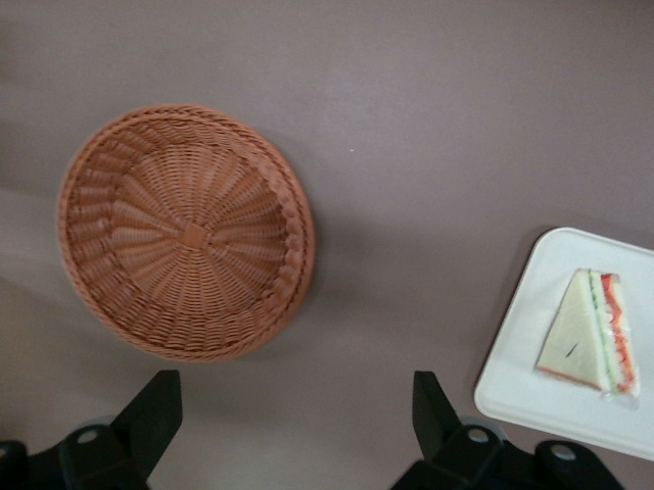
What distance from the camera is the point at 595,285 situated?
1.551 ft

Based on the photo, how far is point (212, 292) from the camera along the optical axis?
19.55 inches

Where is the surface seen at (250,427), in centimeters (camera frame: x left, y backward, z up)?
(11.1, -55.6, -25.0)

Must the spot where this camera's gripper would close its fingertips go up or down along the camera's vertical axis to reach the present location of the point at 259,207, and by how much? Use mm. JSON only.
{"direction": "up", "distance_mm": 103}

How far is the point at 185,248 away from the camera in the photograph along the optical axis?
0.485 m

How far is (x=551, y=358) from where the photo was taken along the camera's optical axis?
0.484 m

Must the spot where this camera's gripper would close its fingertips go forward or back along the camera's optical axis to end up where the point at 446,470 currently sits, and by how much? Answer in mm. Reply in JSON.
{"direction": "back", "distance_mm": 77}

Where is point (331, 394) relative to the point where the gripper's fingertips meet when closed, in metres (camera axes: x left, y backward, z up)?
(-0.015, -0.376, -0.144)

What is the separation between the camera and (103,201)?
18.42 inches

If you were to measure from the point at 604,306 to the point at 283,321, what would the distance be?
14.59 inches

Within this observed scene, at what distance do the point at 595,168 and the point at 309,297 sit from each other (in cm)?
37.2

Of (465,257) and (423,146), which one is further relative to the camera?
(465,257)

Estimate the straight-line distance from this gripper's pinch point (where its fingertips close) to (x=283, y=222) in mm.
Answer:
323

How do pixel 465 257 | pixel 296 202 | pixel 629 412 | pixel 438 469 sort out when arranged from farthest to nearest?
1. pixel 629 412
2. pixel 465 257
3. pixel 296 202
4. pixel 438 469

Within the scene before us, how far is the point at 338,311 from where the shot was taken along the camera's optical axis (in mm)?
510

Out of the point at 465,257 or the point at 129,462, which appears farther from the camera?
the point at 465,257

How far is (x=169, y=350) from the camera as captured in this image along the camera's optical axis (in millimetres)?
473

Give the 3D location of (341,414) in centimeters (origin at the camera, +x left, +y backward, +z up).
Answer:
(-1.7, -54.6, -22.8)

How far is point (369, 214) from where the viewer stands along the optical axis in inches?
18.90

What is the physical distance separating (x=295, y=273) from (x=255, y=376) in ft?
0.581

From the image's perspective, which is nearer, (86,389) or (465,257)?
(465,257)

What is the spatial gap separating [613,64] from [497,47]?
0.128 meters

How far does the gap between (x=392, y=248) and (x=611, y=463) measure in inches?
17.16

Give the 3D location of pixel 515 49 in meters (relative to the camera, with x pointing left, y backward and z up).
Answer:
(-0.204, -0.432, 0.220)

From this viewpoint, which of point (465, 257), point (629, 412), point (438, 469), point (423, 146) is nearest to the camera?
point (438, 469)

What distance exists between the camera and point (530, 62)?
434mm

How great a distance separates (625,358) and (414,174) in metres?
0.303
